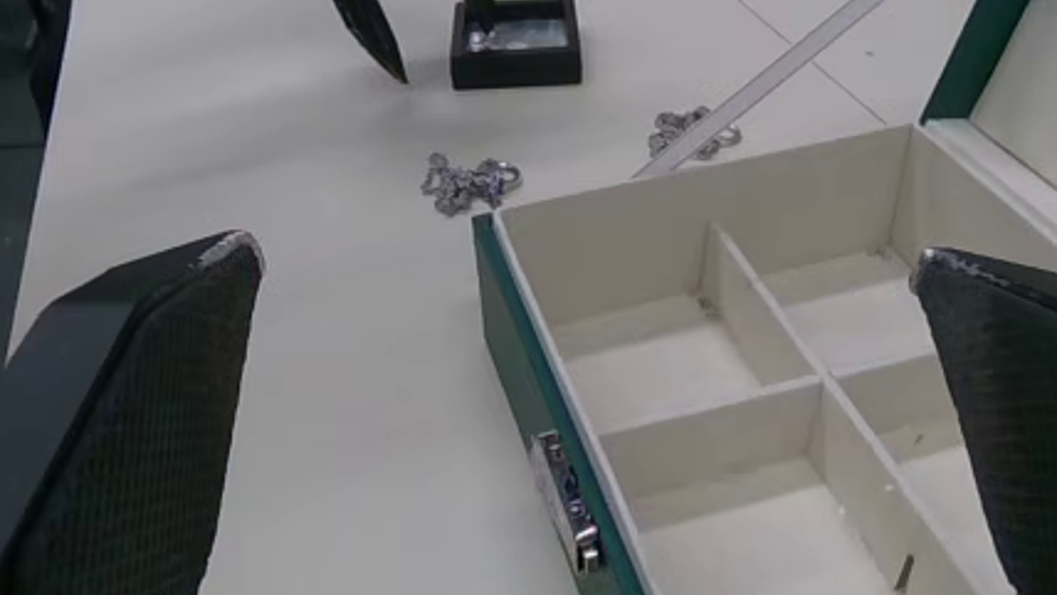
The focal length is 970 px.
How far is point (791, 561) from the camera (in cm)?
27.9
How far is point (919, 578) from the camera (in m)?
0.25
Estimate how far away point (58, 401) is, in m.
0.06
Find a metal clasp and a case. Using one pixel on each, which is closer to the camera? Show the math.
Metal clasp: at (549, 462), depth ~ 24.7 cm
Case: at (712, 351), depth ~ 34.8 cm
Depths: 24.7 < 34.8
Answer: metal clasp
